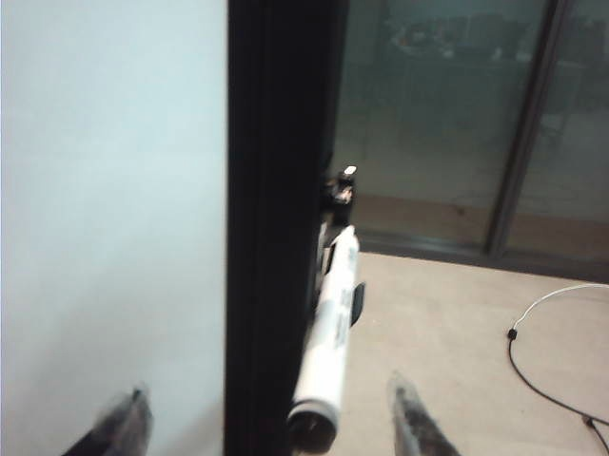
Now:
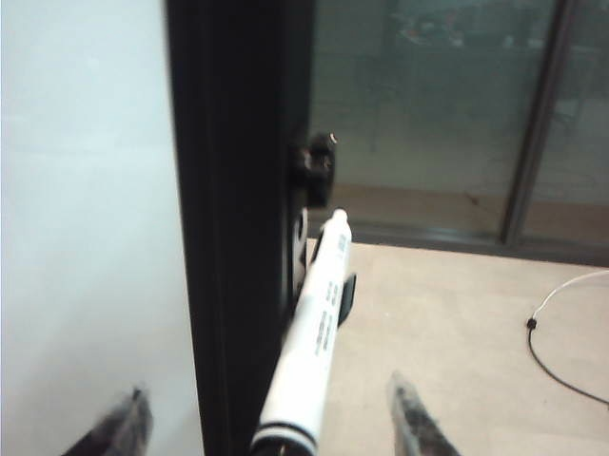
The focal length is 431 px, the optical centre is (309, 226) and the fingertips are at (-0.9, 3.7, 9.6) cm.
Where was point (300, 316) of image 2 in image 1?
[321, 317]
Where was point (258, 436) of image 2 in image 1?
[293, 412]
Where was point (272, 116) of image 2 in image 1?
[311, 156]
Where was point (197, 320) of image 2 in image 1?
[232, 317]
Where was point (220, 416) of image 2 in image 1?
[242, 406]
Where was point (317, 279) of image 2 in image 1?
[333, 286]
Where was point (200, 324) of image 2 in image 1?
[234, 321]
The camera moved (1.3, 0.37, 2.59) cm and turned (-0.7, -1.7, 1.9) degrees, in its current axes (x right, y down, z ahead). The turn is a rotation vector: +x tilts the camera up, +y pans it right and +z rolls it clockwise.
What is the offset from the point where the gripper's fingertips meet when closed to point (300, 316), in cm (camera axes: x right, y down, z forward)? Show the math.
Match in image 1: (321, 317)
Lens distortion: small
With the camera's turn undone = (321, 317) rotated by (0.7, 1.7, -1.9) degrees = (337, 311)
Disparity in x = 337 - 300 = 37 px
Pixels from centre = 337 - 309 = 28 px
Depth = (focal length · move right - pixels from centre · move ahead) / disparity = (431 · 1.3 - 28 · 2.59) / 37 = (560.3 - 72.52) / 37 = 487.78 / 37 = 13.2 cm
Right of the camera = (x - centre x) · depth / focal length = (300 - 309) · 13.2 / 431 = -0.3 cm
Down from the camera = (y - centre y) · depth / focal length = (316 - 226) · 13.2 / 431 = 2.8 cm
Offset = (right, down, depth) - fingertips = (-0.3, 2.8, 13.2) - (-0.9, 3.7, 9.6) = (0.6, -0.9, 3.6) cm
Would the fingertips close on that exact spot? no
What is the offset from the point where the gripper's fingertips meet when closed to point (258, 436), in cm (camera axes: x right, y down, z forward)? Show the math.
Match in image 1: (293, 412)
Lens distortion: small
With the camera's turn undone = (293, 412) rotated by (0.7, 1.7, -1.9) degrees = (312, 406)
Disparity in x = 312 - 258 = 54 px
Pixels from centre = 312 - 309 = 3 px
Depth = (focal length · move right - pixels from centre · move ahead) / disparity = (431 · 1.3 - 3 · 2.59) / 54 = (560.3 - 7.77) / 54 = 552.53 / 54 = 10.2 cm
Right of the camera = (x - centre x) · depth / focal length = (258 - 309) · 10.2 / 431 = -1.2 cm
Down from the camera = (y - centre y) · depth / focal length = (436 - 226) · 10.2 / 431 = 5.0 cm
Offset = (right, down, depth) - fingertips = (-1.2, 5.0, 10.2) - (-0.9, 3.7, 9.6) = (-0.3, 1.3, 0.6) cm
Would the fingertips close on that exact spot? maybe
